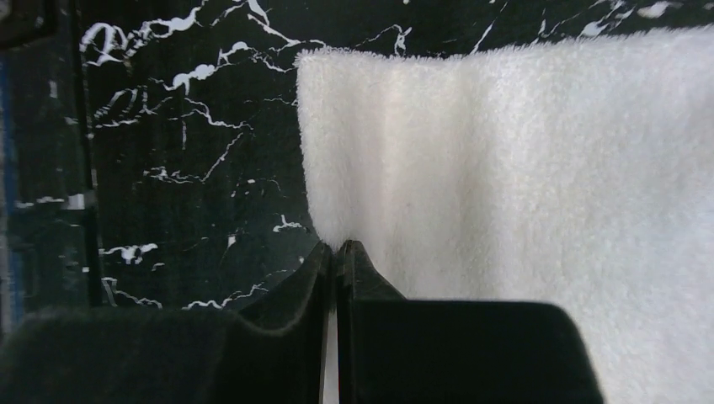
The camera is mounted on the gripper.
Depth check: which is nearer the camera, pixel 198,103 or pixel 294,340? pixel 294,340
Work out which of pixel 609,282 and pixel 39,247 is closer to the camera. pixel 609,282
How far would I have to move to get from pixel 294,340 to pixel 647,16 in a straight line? 18.2 cm
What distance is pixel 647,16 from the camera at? 14.5 cm
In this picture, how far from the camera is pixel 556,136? 14.2 cm
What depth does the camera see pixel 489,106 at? 14.8 cm
